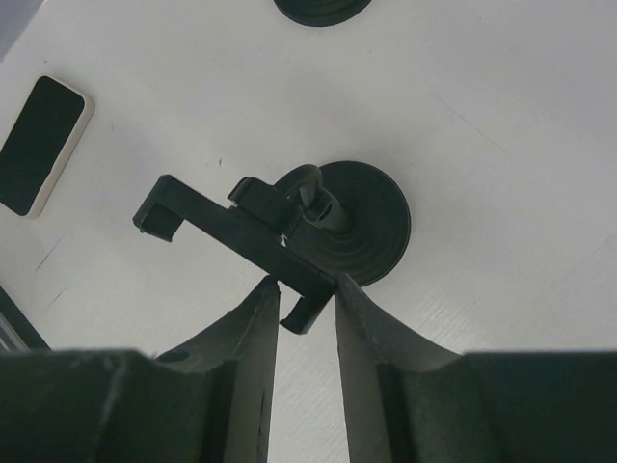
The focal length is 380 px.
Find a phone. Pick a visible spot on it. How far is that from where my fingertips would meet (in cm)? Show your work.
Where the fingertips would meet: pixel (306, 281), depth ≈ 14.9 cm
Phone: pixel (56, 113), depth ≈ 39.7 cm
Forward = object depth − fingertip depth = 39.7 − 14.9 = 24.8 cm
Right of the fingertips ≈ -26.9 cm
Down from the fingertips ≈ -14.9 cm
Distance = √(forward² + right² + down²) = √(24.8² + (-26.9)² + (-14.9)²) = 39.5 cm
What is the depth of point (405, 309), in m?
0.325
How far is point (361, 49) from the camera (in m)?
0.344
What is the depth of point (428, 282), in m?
0.322
